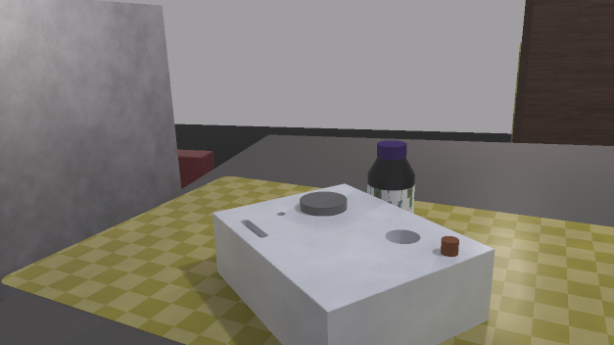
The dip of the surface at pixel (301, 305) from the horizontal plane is 90°.
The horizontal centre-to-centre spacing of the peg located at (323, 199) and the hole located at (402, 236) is 3.5 inches.
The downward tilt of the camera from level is 17°.
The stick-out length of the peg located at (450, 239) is 0.4 inches.
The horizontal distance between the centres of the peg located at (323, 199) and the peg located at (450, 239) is 5.2 inches.
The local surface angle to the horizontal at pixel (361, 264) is 0°.
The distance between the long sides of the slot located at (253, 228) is 0.3 inches.
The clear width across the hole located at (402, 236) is 1.1 inches.
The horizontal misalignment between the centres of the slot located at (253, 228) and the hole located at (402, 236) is 4.8 inches.
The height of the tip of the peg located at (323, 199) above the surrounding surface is 0.3 inches.
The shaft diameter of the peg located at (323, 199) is 1.7 inches.
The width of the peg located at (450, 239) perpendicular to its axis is 0.5 inches.
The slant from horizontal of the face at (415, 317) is 90°.
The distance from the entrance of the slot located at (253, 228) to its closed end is 0.3 inches.
